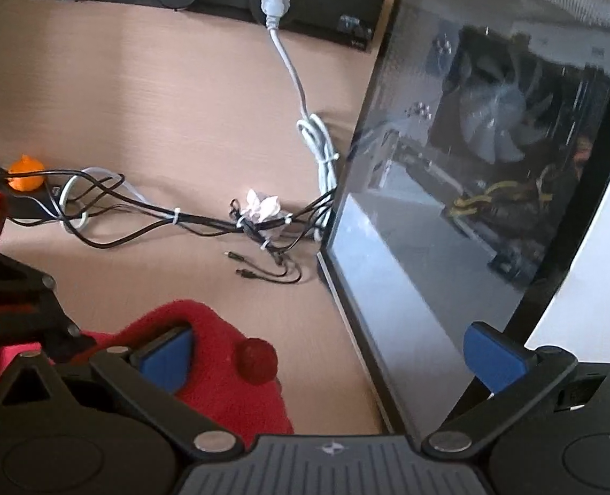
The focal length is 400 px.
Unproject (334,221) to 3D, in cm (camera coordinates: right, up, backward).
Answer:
(3.7, 3.3, -49.5)

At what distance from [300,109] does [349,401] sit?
361mm

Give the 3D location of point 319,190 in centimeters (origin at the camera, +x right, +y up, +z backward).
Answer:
(2.0, 7.9, -54.5)

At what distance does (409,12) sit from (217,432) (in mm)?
402

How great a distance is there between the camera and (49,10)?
0.365 meters

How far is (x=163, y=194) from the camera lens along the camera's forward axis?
52.8 centimetres

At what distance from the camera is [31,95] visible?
417 mm

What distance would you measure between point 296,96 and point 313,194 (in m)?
0.139

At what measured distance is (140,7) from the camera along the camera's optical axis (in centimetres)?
39.7

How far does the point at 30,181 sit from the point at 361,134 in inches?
16.96

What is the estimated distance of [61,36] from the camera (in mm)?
388

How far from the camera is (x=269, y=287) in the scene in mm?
525

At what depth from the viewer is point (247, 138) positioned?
50.9cm

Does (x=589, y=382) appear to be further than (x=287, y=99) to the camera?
No

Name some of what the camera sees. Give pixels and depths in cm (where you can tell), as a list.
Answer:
- red pompom (258,358)
- wooden desk (140,100): 46.0 cm
- red garment (221,367)

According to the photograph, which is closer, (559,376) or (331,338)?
(559,376)

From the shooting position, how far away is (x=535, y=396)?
0.066 meters
